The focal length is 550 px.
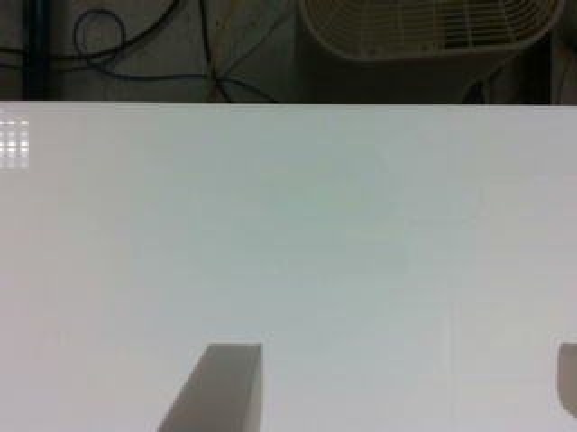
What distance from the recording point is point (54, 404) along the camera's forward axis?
31.0 centimetres

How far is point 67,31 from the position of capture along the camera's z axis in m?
0.808

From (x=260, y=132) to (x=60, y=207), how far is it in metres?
0.120

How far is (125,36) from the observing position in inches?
31.90

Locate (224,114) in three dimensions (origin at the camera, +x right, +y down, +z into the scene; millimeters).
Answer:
(-37, -57, 315)

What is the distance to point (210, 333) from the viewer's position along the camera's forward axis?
310mm

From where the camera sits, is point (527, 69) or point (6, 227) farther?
point (527, 69)

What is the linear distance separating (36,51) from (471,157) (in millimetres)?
703

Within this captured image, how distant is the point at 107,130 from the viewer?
1.029 feet

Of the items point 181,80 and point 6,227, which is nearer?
point 6,227

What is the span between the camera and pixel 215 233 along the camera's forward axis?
31.1 cm

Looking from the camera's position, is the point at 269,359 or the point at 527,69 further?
the point at 527,69

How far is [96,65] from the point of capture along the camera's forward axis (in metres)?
0.808

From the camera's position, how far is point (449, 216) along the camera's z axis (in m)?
0.312

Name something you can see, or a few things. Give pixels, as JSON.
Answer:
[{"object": "cream grille", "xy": [422, 31]}]

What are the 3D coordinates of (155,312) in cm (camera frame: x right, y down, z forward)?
(-7.5, 5.5, 31.0)

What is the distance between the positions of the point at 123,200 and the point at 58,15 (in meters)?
0.619

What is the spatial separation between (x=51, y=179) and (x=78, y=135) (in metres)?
0.028
